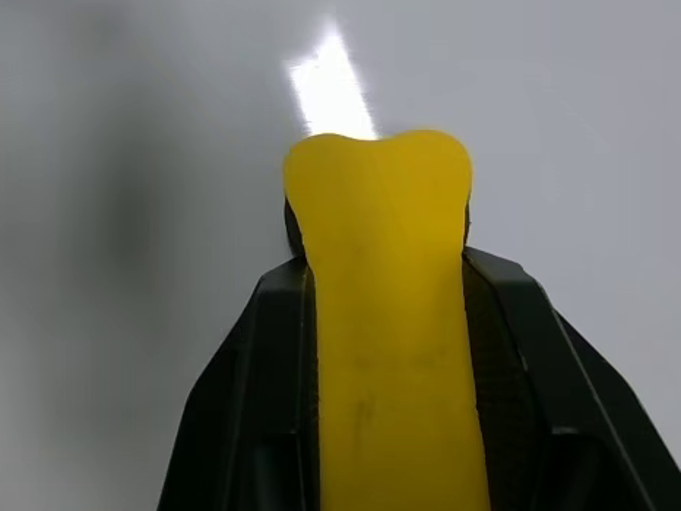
Camera-to-pixel (323,161) range? Pixel (323,161) sits about 10.2 centimetres away.
For this image, determine the depth of pixel (290,123). Approximately 13.2 centimetres.
At what distance from the camera does pixel (167,183) appear? 12.7 centimetres from the camera.
Check: pixel (199,216) nearer than 5 centimetres to camera? Yes or no? no
How far apart are pixel (199,216) and pixel (167,183) in real space, point to point? Best guess: 1.1 centimetres.
Is pixel (219,187) less than 7 centimetres out from the lens? Yes or no? no
